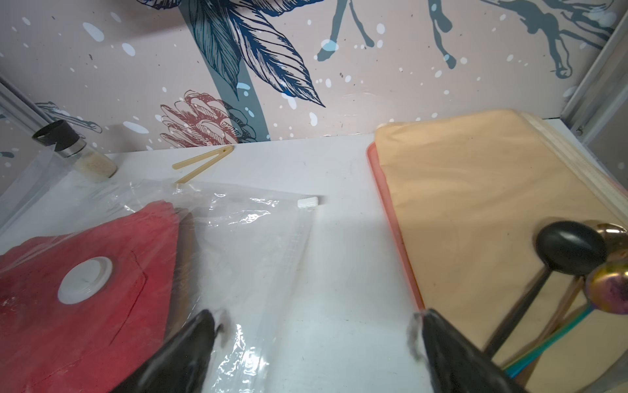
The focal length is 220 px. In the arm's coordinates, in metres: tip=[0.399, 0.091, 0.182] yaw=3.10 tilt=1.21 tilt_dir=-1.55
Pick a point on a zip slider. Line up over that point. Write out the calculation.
Zip slider: pixel (308, 202)
Going straight down, the gripper lands at: (345, 370)
Error right in the image ≈ -0.042 m
Error up in the image ≈ 0.207 m
Image right, in the arm's axes = (cos(yaw), sin(yaw)) = (cos(3.10), sin(3.10)) = (-0.999, 0.042)
Image up, in the arm's axes = (-sin(yaw), cos(yaw)) = (-0.042, -0.999)
Move = error right × image right + error up × image up = -0.042 × (-0.999, 0.042) + 0.207 × (-0.042, -0.999) = (0.033, -0.209) m
Target = tip + move = (0.399, 0.091) + (0.033, -0.209) = (0.432, -0.118) m
Distance to move = √(0.033² + (-0.209)²) = 0.212 m
Lined up already (within 0.02 m)? 0.212 ≥ 0.02, so no
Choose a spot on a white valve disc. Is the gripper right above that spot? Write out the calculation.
White valve disc: pixel (84, 280)
Going straight down, the gripper lands at: (345, 370)
Error right in the image ≈ -0.293 m
Error up in the image ≈ 0.075 m
Image right, in the arm's axes = (cos(yaw), sin(yaw)) = (cos(3.10), sin(3.10)) = (-0.999, 0.042)
Image up, in the arm's axes = (-sin(yaw), cos(yaw)) = (-0.042, -0.999)
Move = error right × image right + error up × image up = -0.293 × (-0.999, 0.042) + 0.075 × (-0.042, -0.999) = (0.290, -0.087) m
Target = tip + move = (0.399, 0.091) + (0.290, -0.087) = (0.689, 0.004) m
Distance to move = √(0.290² + (-0.087)²) = 0.303 m
Lined up (within 0.02 m)? 0.303 ≥ 0.02, so no
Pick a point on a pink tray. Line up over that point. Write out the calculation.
Pink tray: pixel (391, 219)
Going straight down, the gripper lands at: (345, 370)
Error right in the image ≈ 0.079 m
Error up in the image ≈ 0.157 m
Image right, in the arm's axes = (cos(yaw), sin(yaw)) = (cos(3.10), sin(3.10)) = (-0.999, 0.042)
Image up, in the arm's axes = (-sin(yaw), cos(yaw)) = (-0.042, -0.999)
Move = error right × image right + error up × image up = 0.079 × (-0.999, 0.042) + 0.157 × (-0.042, -0.999) = (-0.086, -0.154) m
Target = tip + move = (0.399, 0.091) + (-0.086, -0.154) = (0.313, -0.063) m
Distance to move = √((-0.086)² + (-0.154)²) = 0.176 m
Lined up already (within 0.02 m)? 0.176 ≥ 0.02, so no
